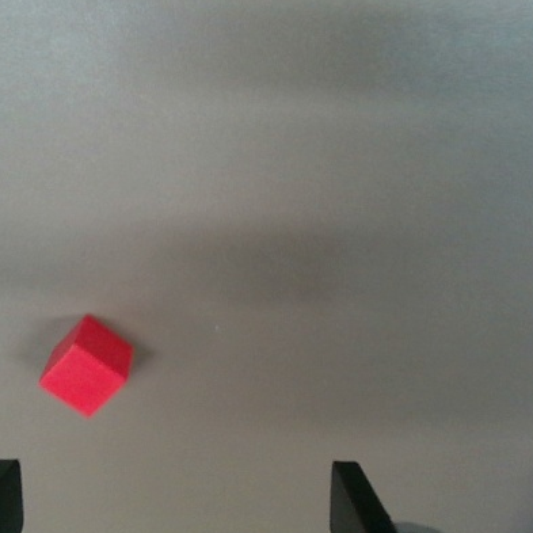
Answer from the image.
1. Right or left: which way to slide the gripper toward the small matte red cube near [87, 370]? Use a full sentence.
In the photo, the small matte red cube near [87, 370] is found to the left of the gripper.
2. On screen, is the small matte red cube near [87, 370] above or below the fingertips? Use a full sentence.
In the frame, the small matte red cube near [87, 370] is above the fingertips.
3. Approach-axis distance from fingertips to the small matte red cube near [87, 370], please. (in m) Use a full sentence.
Moving straight along its axis, the tool tip reaches the level of the small matte red cube near [87, 370] after 0.12 metres.
